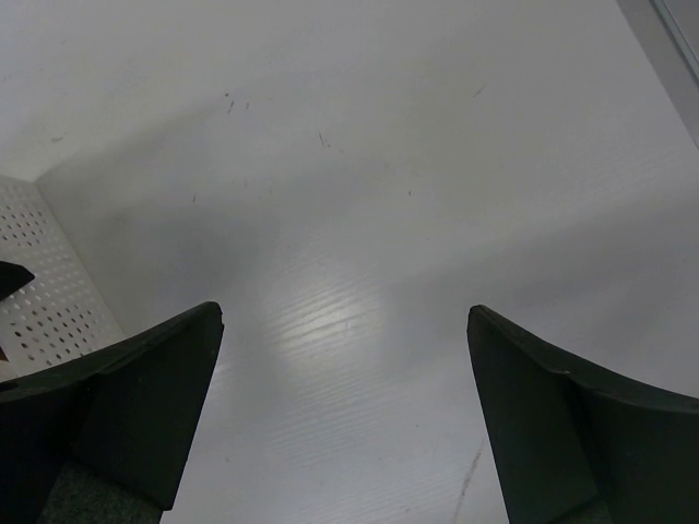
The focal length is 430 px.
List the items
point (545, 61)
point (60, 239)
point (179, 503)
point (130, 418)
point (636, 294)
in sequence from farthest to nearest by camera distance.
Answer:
point (60, 239), point (179, 503), point (545, 61), point (636, 294), point (130, 418)

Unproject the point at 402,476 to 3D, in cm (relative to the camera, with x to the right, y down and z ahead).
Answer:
(3.1, 15.6, 30.5)

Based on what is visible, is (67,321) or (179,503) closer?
(67,321)

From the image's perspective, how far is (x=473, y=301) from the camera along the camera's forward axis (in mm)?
304

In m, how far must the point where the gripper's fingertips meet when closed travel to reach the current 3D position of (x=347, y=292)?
0.173

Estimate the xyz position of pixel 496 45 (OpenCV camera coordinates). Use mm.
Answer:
(101, -158, 315)

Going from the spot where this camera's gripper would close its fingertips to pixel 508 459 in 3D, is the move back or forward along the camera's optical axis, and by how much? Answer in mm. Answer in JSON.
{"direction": "back", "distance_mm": 41}

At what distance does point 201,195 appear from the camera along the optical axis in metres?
0.351

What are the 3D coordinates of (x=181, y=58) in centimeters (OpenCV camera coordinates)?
(-15.2, -17.2, 36.5)

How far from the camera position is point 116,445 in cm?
8.7

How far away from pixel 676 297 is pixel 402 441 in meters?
0.209

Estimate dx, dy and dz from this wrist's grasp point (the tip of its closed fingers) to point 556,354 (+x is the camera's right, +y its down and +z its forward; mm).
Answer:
(51, 3, -52)

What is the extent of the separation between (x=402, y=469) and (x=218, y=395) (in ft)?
0.495

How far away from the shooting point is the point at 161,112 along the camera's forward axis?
14.36 inches

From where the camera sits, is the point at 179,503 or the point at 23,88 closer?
the point at 179,503

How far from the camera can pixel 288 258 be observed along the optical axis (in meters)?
0.333

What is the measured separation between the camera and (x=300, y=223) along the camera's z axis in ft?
1.093

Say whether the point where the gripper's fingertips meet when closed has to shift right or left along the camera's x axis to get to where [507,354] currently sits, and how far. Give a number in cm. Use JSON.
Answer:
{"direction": "right", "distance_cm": 4.3}

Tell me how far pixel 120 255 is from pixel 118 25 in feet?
0.682

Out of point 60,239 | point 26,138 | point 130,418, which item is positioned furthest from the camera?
point 26,138

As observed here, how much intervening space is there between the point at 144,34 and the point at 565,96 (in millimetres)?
353

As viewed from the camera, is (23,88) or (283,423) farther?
(23,88)

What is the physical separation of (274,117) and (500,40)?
0.181 m

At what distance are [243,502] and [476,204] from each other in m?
0.286

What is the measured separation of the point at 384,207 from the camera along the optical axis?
0.321m

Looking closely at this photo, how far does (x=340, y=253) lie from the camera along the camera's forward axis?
1.067 ft

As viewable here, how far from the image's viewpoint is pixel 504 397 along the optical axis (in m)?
0.111
